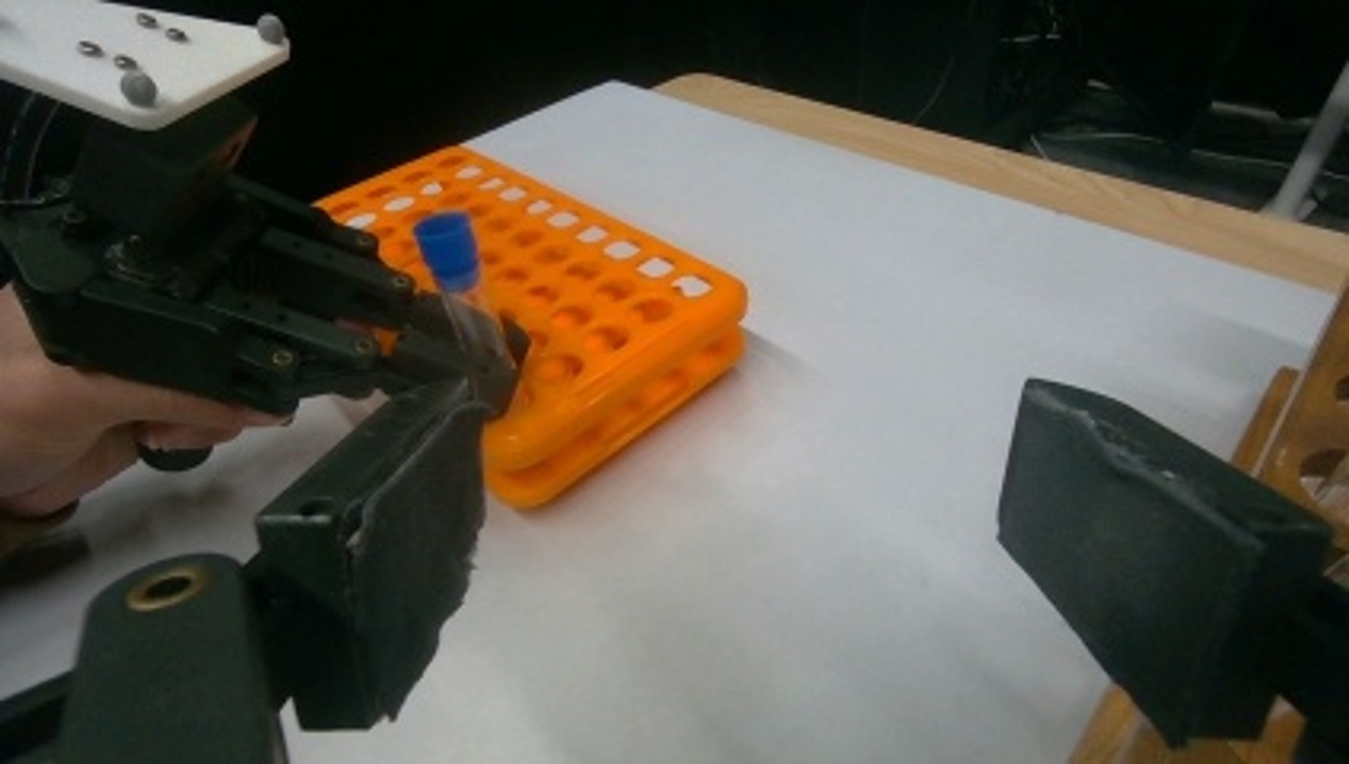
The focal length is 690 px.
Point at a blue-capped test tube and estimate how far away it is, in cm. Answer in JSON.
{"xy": [447, 243], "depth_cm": 19.0}
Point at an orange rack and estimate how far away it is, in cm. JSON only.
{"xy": [631, 310], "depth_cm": 27.6}
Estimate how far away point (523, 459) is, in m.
0.23
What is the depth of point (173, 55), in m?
0.17
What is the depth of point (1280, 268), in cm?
35.3
